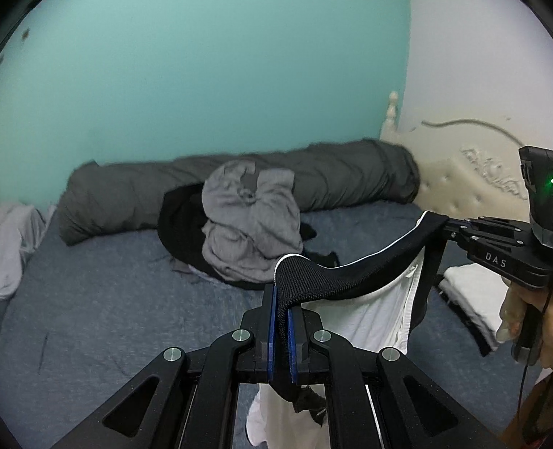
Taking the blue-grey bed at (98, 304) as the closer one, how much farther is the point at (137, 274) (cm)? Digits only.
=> 11.9
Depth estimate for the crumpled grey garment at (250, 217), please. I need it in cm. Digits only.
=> 67.4
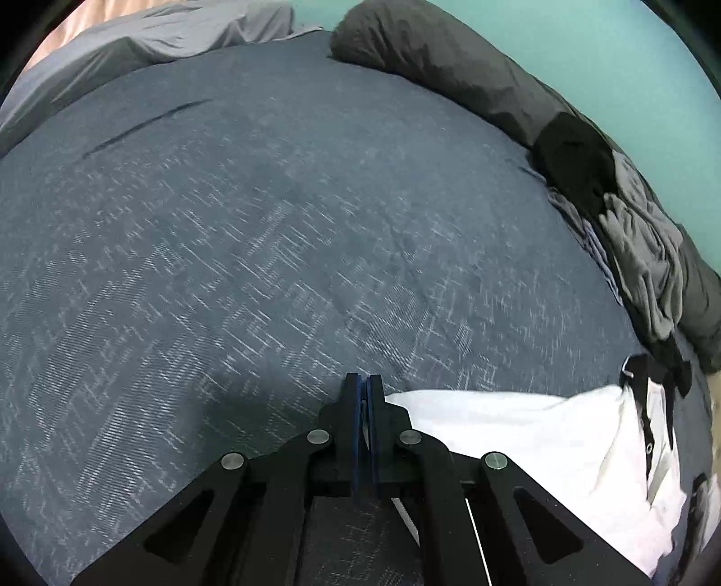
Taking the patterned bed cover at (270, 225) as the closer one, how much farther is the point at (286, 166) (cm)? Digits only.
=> 3.5
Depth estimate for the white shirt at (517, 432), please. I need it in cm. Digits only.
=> 12.4
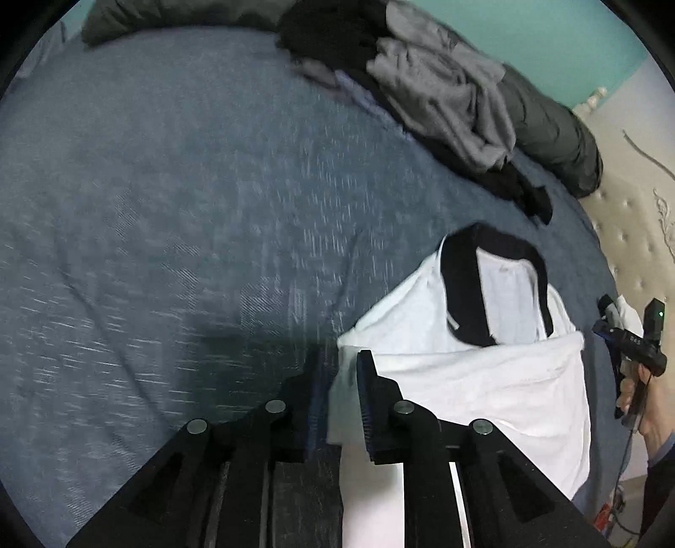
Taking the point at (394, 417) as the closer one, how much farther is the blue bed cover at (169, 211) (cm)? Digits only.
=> 6.6
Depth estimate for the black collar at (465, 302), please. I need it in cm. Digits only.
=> 18.8
